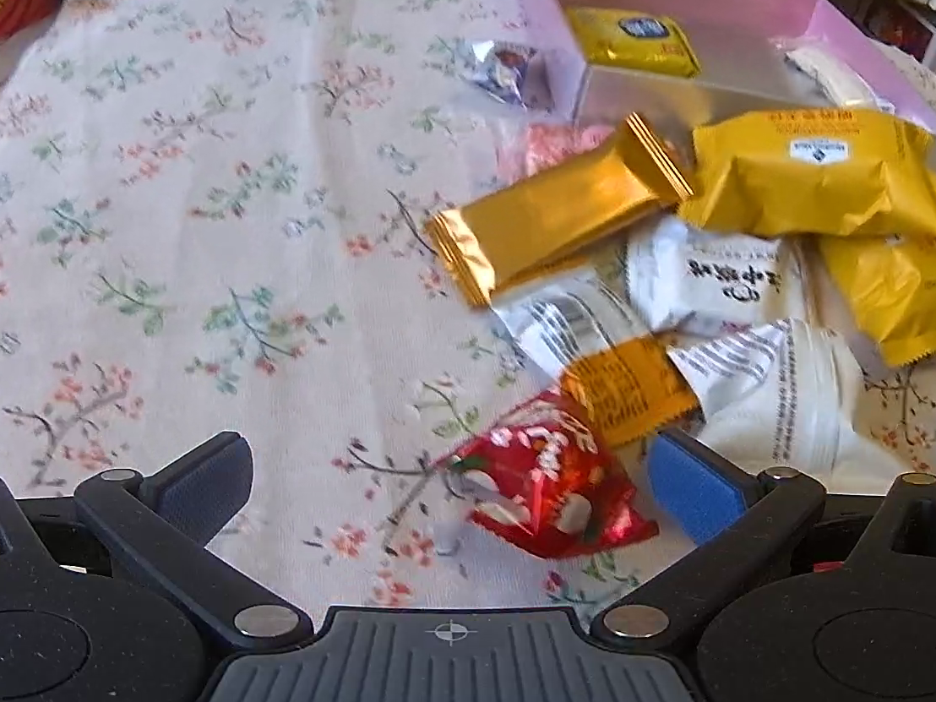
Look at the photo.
<question>Where along the depth axis is the small silver-blue sweet, counting from the camera? Spell it out.</question>
<answer>thirty-one centimetres</answer>
<question>More than 6 centimetres wide: is that true of the red packet? Reply YES or NO.</question>
<answer>NO</answer>
<question>From the camera, how far is the red packet? Spell it out.</question>
<answer>fifteen centimetres</answer>
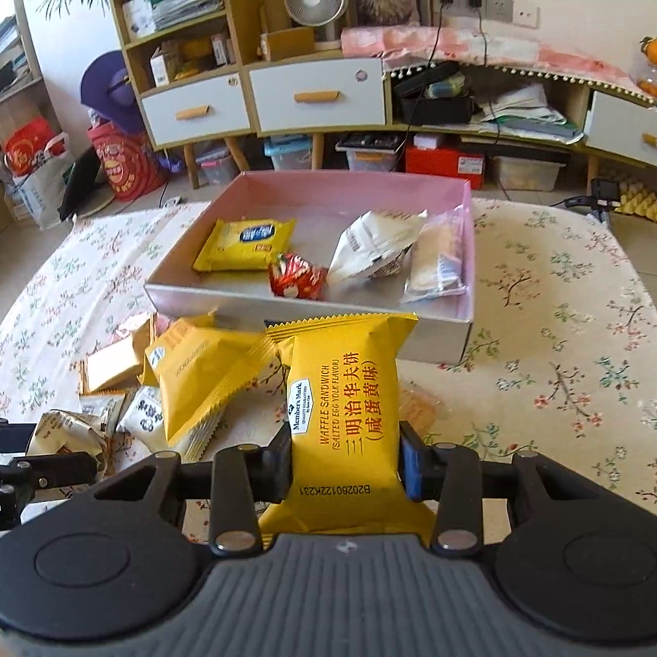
<question>Where along the depth axis is the red candy pack near (296, 277), counting from the camera? Spell it out.</question>
<answer>twenty-seven centimetres</answer>
<question>From the camera, how far is the cracker pack near (417, 405)? Spell it out.</question>
<answer>twenty-two centimetres</answer>
